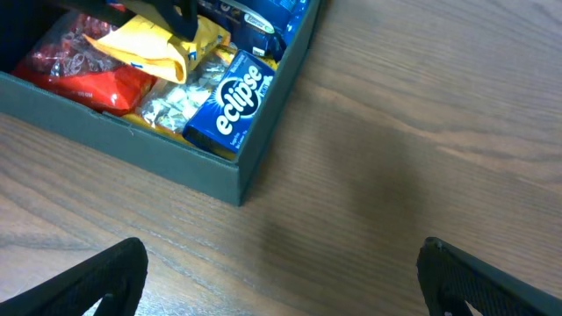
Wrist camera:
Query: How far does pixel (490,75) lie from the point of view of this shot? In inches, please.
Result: 12.1in
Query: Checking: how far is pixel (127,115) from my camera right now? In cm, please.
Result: 19.0cm
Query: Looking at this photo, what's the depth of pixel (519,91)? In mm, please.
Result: 303mm
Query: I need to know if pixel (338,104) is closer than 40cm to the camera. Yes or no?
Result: Yes
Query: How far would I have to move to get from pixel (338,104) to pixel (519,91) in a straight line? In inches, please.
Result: 8.2in
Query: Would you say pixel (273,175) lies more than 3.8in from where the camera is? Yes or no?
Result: Yes
